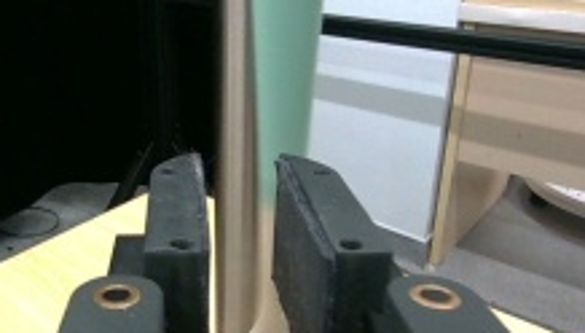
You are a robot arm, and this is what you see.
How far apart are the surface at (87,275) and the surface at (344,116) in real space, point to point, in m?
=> 1.196m
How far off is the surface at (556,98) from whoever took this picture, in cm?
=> 141.2cm
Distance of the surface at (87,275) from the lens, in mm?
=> 579mm
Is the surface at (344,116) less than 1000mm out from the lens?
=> No
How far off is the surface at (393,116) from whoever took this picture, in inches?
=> 63.5in
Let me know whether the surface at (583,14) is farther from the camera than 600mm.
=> Yes
